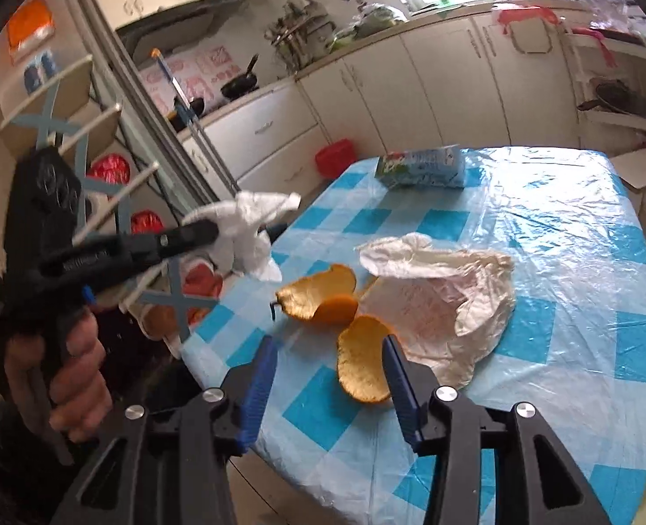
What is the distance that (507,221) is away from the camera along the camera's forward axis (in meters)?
0.240

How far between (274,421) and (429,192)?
13.11 inches

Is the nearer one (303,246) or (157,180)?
(303,246)

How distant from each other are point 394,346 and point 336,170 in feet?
5.072

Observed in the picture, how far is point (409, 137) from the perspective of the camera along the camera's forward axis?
53.06 inches

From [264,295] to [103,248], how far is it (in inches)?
9.69

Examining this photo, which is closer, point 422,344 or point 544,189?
point 422,344

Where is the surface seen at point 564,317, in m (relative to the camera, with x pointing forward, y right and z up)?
(0.139, 0.176, -0.037)

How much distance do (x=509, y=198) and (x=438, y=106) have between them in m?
1.149

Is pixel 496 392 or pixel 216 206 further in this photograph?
pixel 216 206

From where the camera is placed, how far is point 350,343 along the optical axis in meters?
0.185

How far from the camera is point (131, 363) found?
112.4 centimetres

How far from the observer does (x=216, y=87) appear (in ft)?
5.246

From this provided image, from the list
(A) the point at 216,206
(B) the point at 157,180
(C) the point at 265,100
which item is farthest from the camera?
(C) the point at 265,100

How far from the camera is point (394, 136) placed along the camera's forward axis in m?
1.401

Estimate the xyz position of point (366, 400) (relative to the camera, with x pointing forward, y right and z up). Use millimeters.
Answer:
(155, 27, -87)

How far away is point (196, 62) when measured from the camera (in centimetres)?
144.4

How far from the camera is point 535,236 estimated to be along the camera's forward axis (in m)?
0.205

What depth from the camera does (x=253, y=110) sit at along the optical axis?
129.7cm

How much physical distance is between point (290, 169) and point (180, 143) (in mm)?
929

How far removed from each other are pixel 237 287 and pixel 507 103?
128.8cm

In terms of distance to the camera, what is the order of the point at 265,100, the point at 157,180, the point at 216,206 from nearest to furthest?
the point at 216,206 → the point at 157,180 → the point at 265,100

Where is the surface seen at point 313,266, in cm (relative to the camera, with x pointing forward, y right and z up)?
(34.7, -1.2, -0.6)
